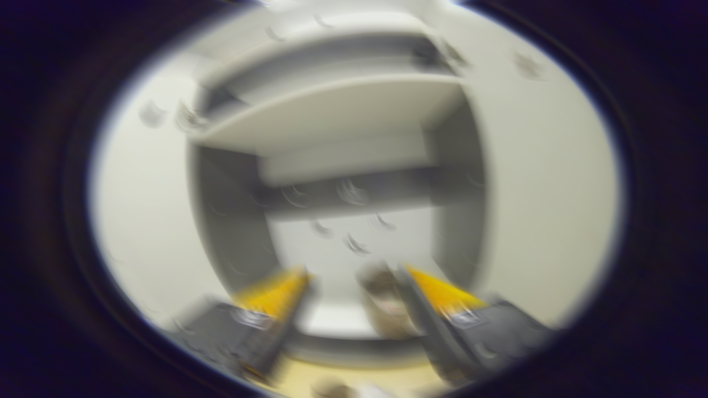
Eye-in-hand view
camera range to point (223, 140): 0.28 m
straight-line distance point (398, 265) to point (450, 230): 0.23 m
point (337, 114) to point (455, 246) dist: 0.40 m
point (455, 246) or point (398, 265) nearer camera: Point (455, 246)
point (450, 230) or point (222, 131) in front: Point (222, 131)
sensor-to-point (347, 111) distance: 0.29 m
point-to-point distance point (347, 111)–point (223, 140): 0.27 m
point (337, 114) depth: 0.29 m
